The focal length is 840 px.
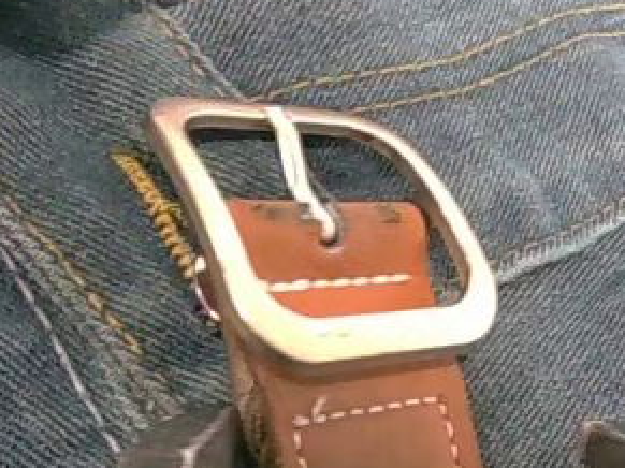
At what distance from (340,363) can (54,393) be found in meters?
0.034

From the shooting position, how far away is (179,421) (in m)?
0.078

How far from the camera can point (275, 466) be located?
0.097 m

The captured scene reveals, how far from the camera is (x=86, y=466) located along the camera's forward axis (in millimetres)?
97

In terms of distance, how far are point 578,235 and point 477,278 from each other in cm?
2.7

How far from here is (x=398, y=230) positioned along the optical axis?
0.121 metres

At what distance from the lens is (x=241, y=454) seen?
10.1cm

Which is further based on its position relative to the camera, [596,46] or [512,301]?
[596,46]

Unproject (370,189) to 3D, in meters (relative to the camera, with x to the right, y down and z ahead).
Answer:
(0.009, -0.006, 0.131)

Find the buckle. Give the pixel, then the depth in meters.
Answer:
[318, 250], 0.113 meters

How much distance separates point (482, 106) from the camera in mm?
146

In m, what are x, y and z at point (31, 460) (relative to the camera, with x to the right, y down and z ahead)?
(-0.032, 0.026, 0.096)

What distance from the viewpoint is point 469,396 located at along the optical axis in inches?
4.69

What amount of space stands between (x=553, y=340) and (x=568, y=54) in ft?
0.191

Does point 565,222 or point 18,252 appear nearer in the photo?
point 18,252

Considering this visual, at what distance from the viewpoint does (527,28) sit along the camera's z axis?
15.8cm

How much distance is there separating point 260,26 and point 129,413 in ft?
0.216

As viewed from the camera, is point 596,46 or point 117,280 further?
point 596,46
